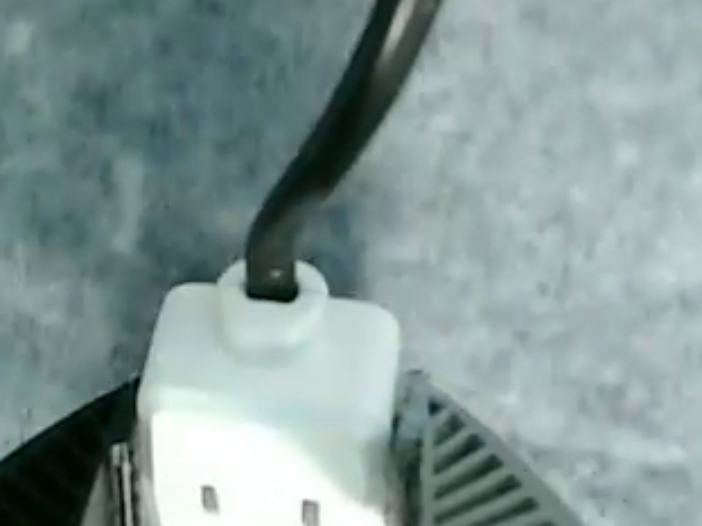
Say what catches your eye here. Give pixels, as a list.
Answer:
- black cord [389, 37]
- white plug [258, 452]

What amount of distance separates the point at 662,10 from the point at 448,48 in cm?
2.7

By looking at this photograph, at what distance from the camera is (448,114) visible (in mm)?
140

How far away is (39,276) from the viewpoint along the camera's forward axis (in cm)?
14.7

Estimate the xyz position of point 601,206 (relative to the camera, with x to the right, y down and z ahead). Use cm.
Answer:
(3.4, -0.8, 14.8)

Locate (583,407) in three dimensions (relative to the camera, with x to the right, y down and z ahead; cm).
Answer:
(3.5, 2.2, 16.0)

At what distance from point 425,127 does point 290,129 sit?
18 millimetres

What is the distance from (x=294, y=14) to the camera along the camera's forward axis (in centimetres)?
13.3

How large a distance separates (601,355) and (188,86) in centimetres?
7.2

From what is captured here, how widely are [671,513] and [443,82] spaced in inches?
3.16

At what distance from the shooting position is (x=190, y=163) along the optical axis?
0.14 metres

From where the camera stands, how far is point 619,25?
0.454 feet

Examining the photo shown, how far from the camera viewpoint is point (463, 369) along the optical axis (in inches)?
6.14

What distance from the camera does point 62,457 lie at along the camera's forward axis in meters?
0.12

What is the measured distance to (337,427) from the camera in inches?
4.69
